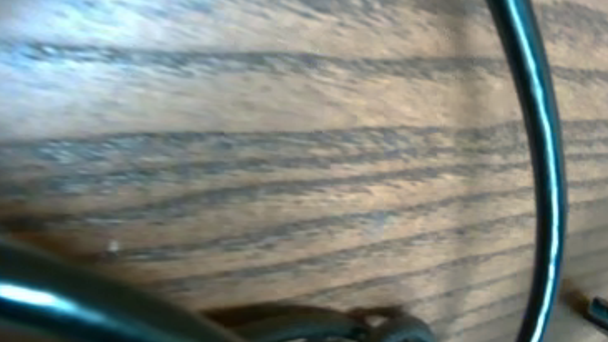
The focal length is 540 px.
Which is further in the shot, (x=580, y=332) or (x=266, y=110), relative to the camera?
(x=580, y=332)

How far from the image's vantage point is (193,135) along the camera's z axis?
62mm

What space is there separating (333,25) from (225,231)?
0.029 metres

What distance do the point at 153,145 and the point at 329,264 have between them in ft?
0.119

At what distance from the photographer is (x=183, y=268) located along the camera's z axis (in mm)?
68

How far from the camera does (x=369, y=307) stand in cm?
9.5

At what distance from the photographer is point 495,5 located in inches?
2.85

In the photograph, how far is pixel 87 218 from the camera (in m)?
0.058

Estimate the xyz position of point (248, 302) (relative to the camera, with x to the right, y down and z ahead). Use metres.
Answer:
(-0.008, 0.019, 0.077)

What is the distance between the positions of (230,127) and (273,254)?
2.1cm

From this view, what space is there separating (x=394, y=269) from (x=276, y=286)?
0.025m

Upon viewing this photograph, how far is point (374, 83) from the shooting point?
0.243ft

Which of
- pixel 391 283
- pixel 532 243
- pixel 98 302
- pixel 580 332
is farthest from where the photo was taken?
pixel 580 332

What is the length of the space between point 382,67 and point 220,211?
2.9 centimetres

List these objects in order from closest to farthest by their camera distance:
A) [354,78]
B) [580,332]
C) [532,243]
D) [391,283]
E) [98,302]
1. [98,302]
2. [354,78]
3. [391,283]
4. [532,243]
5. [580,332]

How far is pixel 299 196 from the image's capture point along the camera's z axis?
0.245ft

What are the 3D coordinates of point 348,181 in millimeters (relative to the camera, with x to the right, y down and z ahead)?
(6, 2, 79)

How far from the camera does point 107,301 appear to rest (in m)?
0.051

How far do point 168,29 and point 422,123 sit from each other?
4.2 centimetres

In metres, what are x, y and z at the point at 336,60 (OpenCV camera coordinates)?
(0.004, -0.014, 0.069)

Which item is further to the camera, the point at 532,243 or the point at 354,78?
the point at 532,243

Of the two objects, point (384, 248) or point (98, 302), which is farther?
point (384, 248)

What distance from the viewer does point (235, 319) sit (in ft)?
0.253
